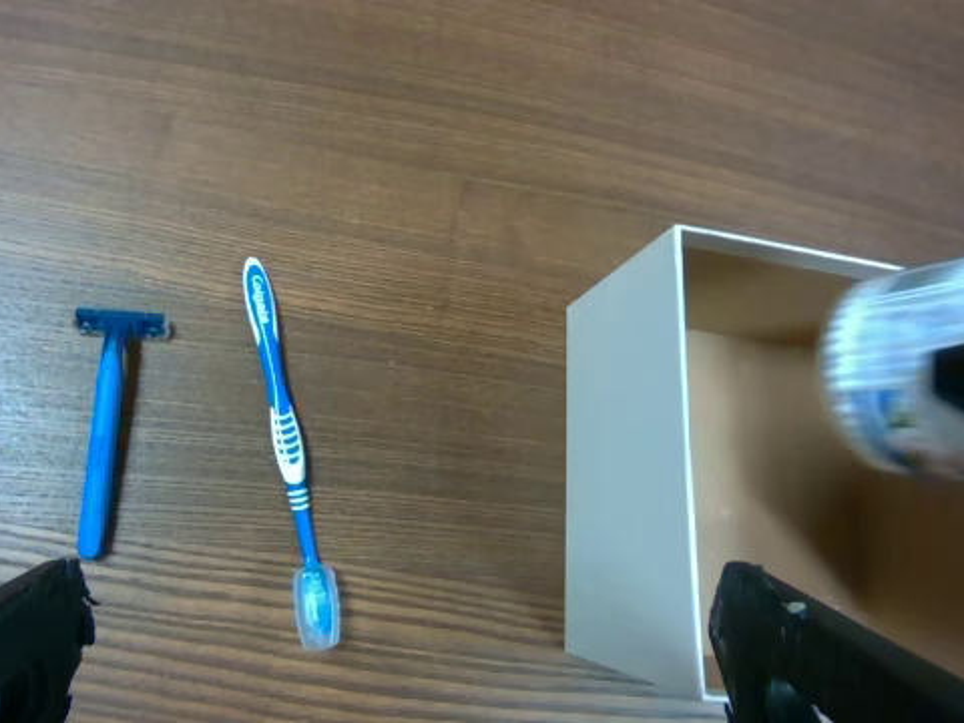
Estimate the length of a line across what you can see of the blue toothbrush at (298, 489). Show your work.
True span: about 18.1 cm
Edges: (264, 268), (323, 649)
Span in the image = sqrt((323 - 264)^2 + (649 - 268)^2) = 386 px
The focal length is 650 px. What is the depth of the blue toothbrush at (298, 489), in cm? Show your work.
Depth = focal length * true span / span in the image = 650 * 18.1 / 386 = 30.5 cm
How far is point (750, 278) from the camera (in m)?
0.312
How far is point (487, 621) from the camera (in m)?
0.315
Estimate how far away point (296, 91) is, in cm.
37.0
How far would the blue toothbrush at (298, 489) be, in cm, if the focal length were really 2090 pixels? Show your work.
Depth = focal length * true span / span in the image = 2090 * 18.1 / 386 = 98.0 cm
